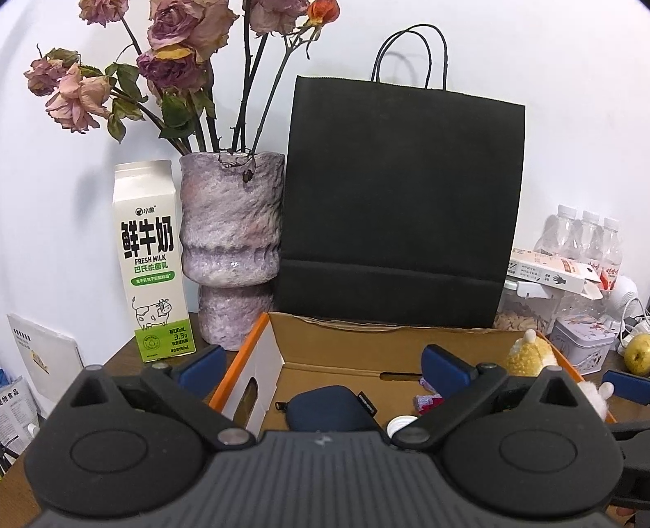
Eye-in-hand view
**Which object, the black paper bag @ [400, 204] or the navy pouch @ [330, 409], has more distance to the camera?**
The black paper bag

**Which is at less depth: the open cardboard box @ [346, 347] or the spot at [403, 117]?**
The spot at [403, 117]

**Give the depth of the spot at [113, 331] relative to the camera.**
52.2 centimetres

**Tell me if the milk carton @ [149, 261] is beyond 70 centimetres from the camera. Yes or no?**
No

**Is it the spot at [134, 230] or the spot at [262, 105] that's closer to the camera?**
The spot at [134, 230]

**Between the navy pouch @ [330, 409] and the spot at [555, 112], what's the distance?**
51.8 centimetres

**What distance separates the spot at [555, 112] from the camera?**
33.2 centimetres

